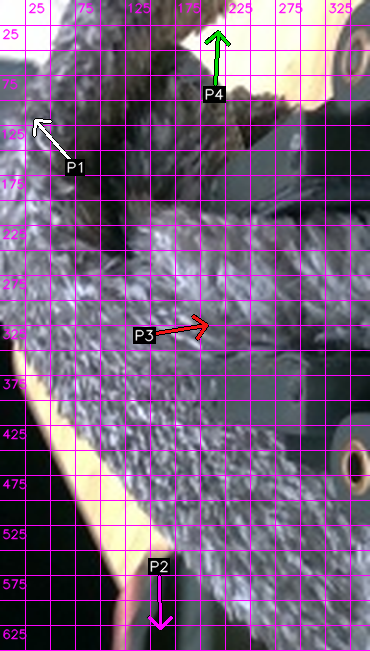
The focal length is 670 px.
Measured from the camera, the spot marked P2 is 0.18 metres away.
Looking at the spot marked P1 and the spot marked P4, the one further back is the spot marked P4.
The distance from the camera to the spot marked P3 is 0.09 metres.
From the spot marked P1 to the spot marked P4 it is 0.29 metres.
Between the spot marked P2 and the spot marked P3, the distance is 0.12 metres.
